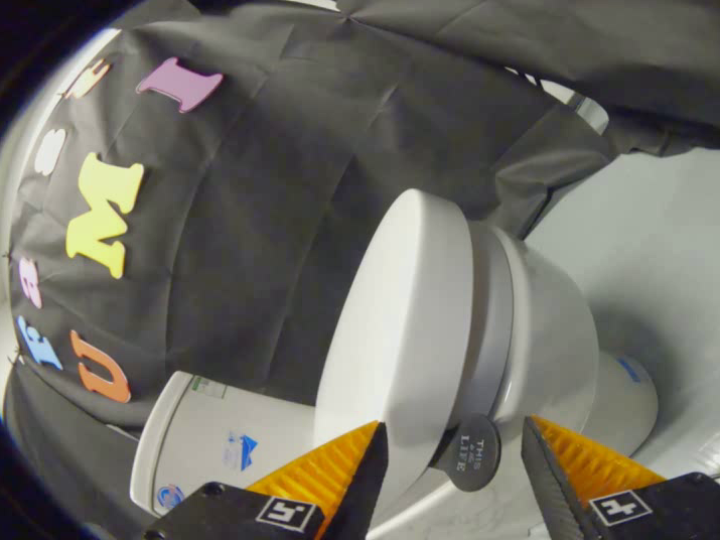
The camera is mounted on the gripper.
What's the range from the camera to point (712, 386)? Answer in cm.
About 20.3cm.
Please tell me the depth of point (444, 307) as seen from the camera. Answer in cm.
About 17.8cm.
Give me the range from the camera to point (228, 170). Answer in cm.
About 88.7cm.
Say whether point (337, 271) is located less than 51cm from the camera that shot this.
No.
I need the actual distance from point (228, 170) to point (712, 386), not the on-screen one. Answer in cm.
About 122.8cm.
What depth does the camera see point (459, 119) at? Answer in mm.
About 822mm.
